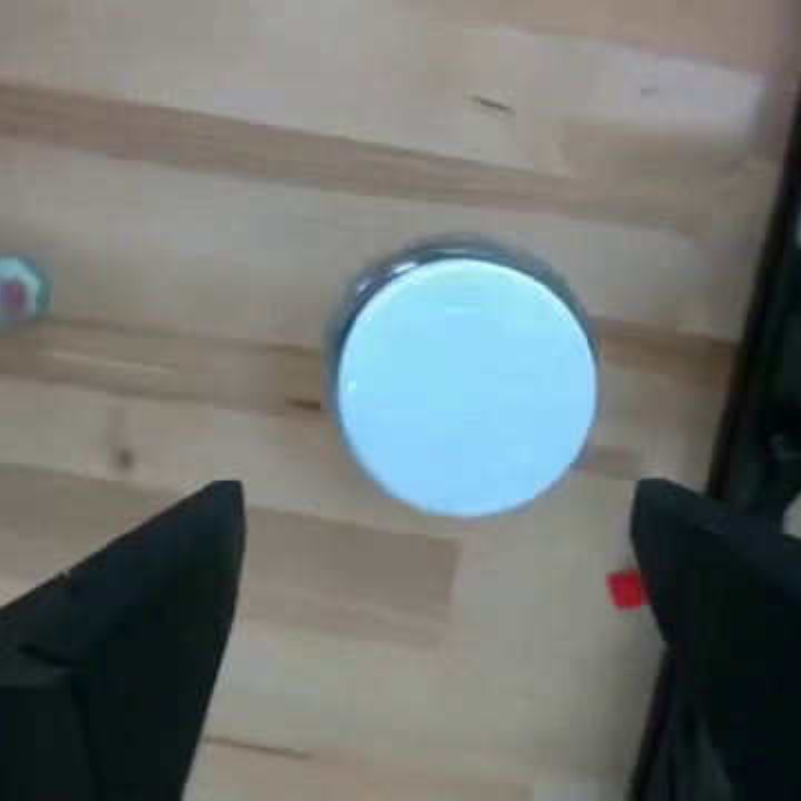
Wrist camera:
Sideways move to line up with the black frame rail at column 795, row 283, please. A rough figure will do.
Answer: right: 119 mm
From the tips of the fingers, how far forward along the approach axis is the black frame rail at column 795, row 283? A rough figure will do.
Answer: 126 mm
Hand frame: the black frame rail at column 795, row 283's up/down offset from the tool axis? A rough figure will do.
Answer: up: 10 mm
